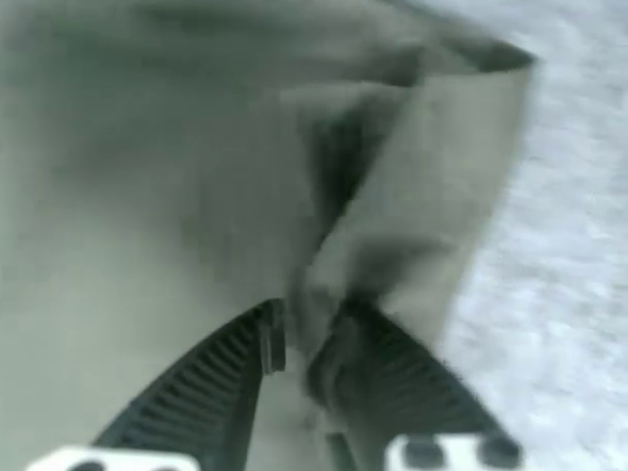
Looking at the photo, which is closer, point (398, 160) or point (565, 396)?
point (398, 160)

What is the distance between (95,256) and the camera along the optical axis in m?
0.15

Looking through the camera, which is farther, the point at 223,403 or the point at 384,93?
the point at 384,93

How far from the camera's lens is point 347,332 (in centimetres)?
12.6

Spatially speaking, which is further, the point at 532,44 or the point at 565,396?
the point at 565,396

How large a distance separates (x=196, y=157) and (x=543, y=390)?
137 millimetres

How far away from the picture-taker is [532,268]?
0.474 feet

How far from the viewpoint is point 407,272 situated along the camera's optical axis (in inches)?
5.31

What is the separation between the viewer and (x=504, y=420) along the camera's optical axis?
0.16 m

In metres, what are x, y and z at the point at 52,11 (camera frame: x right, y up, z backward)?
(-0.075, 0.065, -0.132)

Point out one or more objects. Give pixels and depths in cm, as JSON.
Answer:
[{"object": "olive shirt", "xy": [426, 192], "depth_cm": 12.9}]

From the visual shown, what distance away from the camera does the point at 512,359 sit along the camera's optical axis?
0.506 feet

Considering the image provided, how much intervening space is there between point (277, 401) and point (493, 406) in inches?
2.95

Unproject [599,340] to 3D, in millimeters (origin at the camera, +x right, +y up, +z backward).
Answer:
(93, -34, -151)

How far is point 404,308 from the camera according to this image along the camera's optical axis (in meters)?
0.14

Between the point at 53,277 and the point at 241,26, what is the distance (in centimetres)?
9.9

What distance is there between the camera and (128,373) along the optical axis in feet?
0.51

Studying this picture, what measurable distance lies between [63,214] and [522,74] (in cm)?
14.1
